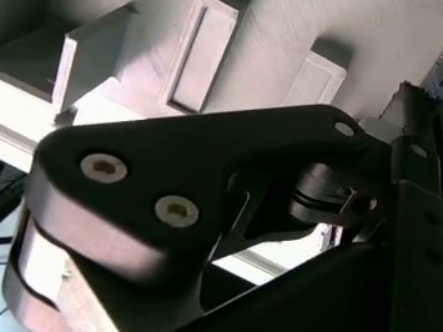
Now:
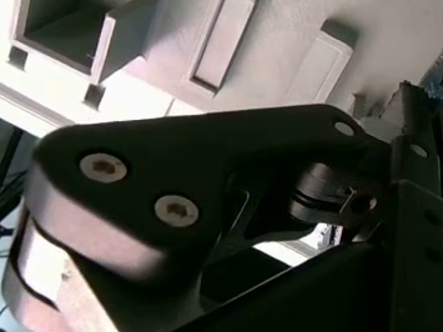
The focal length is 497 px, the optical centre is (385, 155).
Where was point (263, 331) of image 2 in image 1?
on the gripper
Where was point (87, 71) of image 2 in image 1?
[48, 98]
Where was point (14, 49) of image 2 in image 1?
out of view
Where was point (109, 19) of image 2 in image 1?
[69, 41]
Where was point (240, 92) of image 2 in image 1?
hidden
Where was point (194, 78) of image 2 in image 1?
[171, 101]
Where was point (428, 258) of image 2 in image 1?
on the gripper
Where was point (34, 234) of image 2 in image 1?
on the gripper
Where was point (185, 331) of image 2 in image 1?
on the gripper
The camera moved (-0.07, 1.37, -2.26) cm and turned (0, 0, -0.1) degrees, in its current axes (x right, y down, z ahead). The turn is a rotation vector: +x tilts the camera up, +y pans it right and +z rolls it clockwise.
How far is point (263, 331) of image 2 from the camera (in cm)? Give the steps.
In image 1: it moves with the camera, so can't triangulate
Estimated depth ≈ 6.7 cm
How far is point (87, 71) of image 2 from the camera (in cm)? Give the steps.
In image 1: (48, 98)
Lens distortion: too large to triangulate
Estimated depth ≈ 20.6 cm
